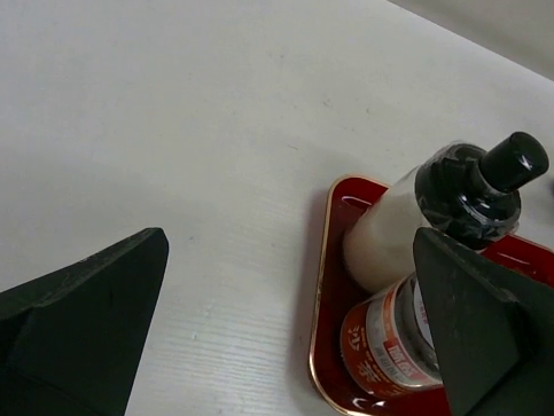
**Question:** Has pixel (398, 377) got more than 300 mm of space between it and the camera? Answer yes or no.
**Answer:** no

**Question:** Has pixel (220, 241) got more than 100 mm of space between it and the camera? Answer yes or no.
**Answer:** yes

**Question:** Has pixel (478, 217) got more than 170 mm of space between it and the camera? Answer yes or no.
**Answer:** yes

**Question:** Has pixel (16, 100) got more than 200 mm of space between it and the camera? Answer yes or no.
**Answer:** yes

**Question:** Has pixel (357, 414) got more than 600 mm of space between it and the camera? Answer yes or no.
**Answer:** no

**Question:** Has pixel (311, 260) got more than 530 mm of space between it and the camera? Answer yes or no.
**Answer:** no

